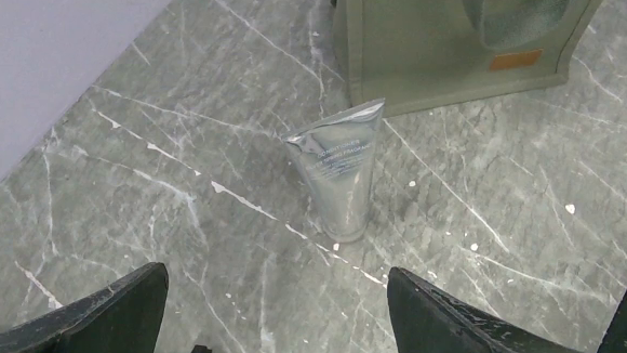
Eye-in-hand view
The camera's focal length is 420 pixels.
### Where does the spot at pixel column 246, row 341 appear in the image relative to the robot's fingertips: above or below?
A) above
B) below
B) below

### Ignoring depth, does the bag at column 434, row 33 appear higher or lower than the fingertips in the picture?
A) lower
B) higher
B) higher

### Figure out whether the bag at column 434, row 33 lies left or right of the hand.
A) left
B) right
B) right

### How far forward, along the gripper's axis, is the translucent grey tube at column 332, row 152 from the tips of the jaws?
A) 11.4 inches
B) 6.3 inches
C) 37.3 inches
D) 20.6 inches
B) 6.3 inches

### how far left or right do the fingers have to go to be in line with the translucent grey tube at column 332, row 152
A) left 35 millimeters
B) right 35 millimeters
B) right 35 millimeters

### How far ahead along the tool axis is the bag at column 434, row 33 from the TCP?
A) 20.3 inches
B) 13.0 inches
B) 13.0 inches

